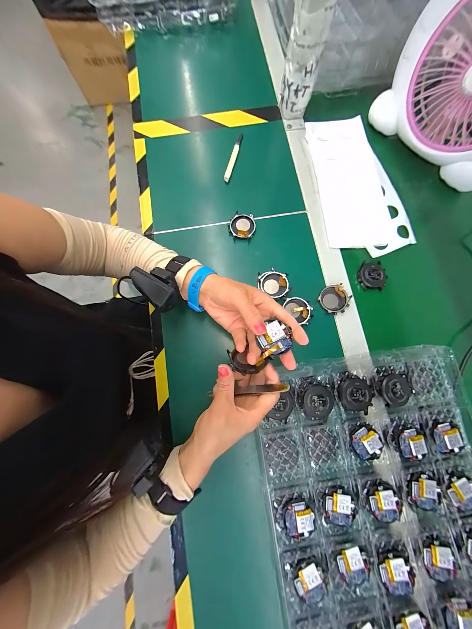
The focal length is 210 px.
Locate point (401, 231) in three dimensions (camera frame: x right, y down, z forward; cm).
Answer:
(29.7, -14.9, 38.2)

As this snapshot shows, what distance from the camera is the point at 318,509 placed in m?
0.28

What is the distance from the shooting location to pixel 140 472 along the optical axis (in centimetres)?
23.9

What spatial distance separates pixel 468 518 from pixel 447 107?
61.4 centimetres

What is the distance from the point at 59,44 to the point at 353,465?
2.12 m

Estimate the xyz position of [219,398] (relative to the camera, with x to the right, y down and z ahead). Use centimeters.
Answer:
(-1.8, 9.3, 23.7)

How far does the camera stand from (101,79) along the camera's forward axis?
1.21 meters

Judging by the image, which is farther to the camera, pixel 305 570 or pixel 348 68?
pixel 348 68

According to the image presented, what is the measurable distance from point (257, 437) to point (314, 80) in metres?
0.60

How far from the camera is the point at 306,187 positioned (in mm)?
404

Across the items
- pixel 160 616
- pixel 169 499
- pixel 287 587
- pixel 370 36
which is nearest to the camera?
pixel 169 499

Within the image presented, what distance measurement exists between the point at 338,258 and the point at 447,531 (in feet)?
1.32

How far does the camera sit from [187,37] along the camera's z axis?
1.590 ft

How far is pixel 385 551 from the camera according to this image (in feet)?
0.90

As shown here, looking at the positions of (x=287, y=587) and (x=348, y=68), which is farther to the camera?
(x=348, y=68)

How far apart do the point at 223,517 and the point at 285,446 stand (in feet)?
1.44

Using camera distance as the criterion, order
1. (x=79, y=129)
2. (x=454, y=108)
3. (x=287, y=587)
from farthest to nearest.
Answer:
1. (x=79, y=129)
2. (x=454, y=108)
3. (x=287, y=587)

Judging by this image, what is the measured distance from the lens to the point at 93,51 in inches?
44.50

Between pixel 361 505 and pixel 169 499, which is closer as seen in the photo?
pixel 169 499

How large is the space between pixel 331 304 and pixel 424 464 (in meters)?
0.25

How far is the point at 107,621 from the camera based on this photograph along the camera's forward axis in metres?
0.91

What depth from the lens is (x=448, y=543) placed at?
0.27 m

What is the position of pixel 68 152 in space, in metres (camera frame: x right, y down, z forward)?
(-1.075, -1.035, 1.369)
